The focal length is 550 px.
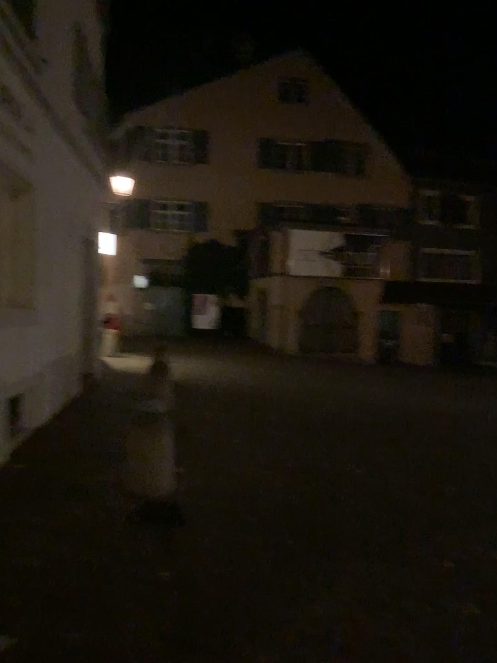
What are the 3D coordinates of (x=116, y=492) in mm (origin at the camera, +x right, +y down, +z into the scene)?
(-1023, 1310, 4305)

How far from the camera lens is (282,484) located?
4.75 m

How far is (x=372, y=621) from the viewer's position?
2865mm

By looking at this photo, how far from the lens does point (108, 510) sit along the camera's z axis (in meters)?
3.94

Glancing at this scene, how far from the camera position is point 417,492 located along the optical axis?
190 inches

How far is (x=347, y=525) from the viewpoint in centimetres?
405

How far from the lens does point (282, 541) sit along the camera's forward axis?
370cm

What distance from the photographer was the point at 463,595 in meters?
3.21

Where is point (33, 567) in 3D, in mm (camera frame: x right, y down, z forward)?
(-1189, 1351, 3066)

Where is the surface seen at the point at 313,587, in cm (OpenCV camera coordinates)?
(37, 150, 314)

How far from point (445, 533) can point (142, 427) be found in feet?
7.96

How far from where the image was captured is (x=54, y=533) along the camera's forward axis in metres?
3.51

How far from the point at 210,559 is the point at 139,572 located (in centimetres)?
45

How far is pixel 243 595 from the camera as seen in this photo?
2.98m
